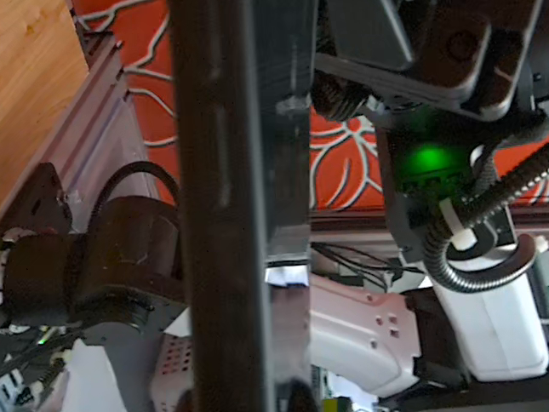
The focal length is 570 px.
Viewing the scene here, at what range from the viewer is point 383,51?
0.459 feet

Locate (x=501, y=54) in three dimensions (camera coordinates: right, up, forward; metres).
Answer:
(0.061, 0.039, 0.155)

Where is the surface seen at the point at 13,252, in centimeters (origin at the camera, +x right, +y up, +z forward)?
(-19.1, -2.9, 41.9)

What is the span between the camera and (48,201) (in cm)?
49.8

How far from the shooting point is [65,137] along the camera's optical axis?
53.1cm

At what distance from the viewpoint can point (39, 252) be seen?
1.365 ft

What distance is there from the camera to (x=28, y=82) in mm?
466

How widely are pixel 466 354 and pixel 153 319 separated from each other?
8.27 inches

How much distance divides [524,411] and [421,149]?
0.836ft

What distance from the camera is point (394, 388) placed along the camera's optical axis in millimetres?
459

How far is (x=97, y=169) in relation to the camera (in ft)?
1.980

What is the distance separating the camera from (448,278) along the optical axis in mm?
308

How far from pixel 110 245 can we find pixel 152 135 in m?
0.372

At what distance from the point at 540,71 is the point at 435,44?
0.310 feet

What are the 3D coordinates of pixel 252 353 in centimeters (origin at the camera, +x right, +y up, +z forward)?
(-0.3, -1.5, 6.9)

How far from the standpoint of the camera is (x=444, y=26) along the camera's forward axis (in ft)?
0.478
